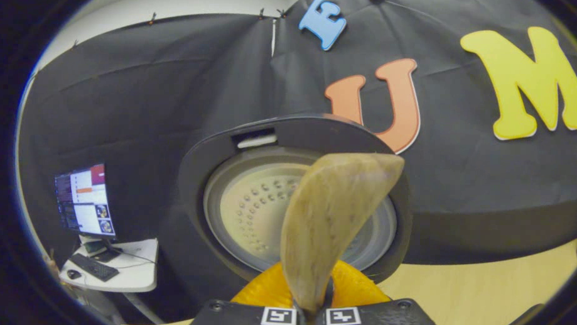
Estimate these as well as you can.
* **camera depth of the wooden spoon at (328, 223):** 7 cm
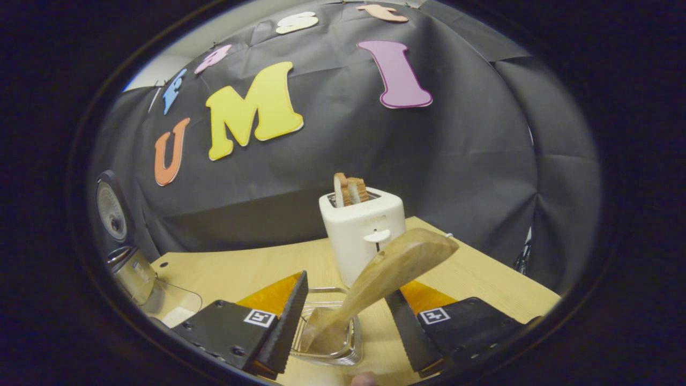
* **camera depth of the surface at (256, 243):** 51 cm
